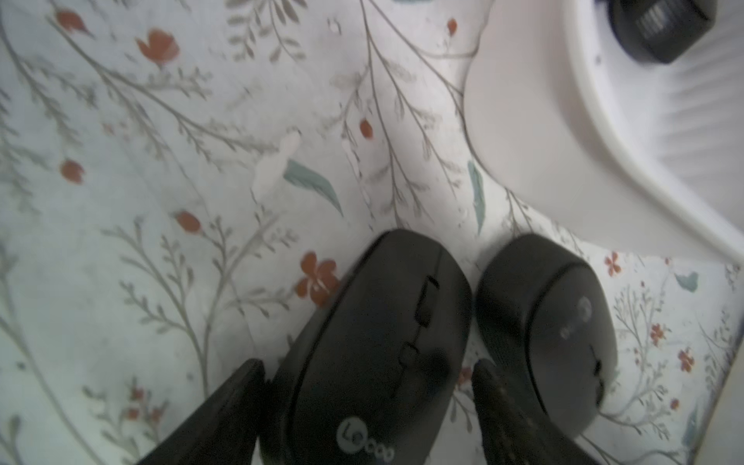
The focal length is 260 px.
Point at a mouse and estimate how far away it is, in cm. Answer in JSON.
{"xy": [543, 318], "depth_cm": 10.3}
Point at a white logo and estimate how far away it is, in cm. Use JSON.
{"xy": [352, 434], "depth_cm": 8.5}
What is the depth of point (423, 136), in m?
0.125
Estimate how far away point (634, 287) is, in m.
0.166
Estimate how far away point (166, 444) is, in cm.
6.1
